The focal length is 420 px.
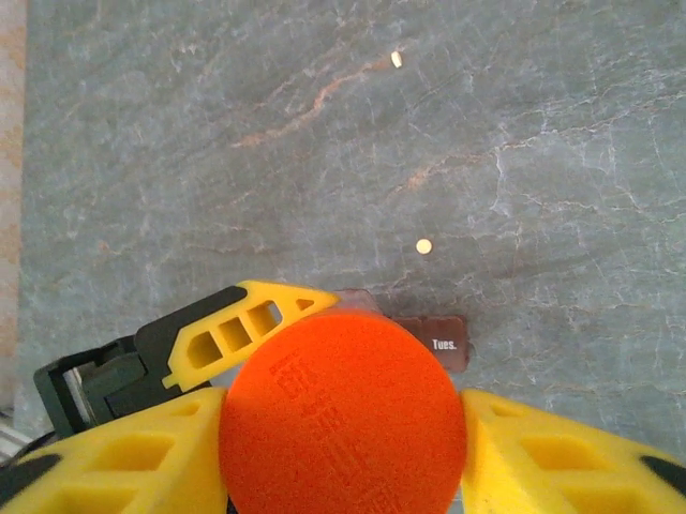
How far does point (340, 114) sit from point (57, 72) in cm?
40.7

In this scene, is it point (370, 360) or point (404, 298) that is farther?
point (404, 298)

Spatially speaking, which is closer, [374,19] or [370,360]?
[370,360]

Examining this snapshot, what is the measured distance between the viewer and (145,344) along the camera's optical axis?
0.444 feet

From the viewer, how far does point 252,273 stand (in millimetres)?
395

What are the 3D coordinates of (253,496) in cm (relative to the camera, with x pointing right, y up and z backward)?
(-1.8, -4.7, -8.1)

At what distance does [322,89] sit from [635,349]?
0.305m

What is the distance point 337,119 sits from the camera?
1.164 feet

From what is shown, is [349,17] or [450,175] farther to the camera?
[349,17]

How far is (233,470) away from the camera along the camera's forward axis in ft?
0.266

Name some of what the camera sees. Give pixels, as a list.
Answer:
- dark red-brown container (434, 341)

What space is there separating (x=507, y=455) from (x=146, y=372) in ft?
0.370

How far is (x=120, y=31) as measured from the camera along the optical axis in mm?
467

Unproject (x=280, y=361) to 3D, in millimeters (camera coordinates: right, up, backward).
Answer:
(-14, -22, -85)

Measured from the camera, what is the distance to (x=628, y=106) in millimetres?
266

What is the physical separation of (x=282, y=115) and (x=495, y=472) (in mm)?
356

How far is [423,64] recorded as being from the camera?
32.2 centimetres

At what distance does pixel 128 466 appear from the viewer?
0.071 m
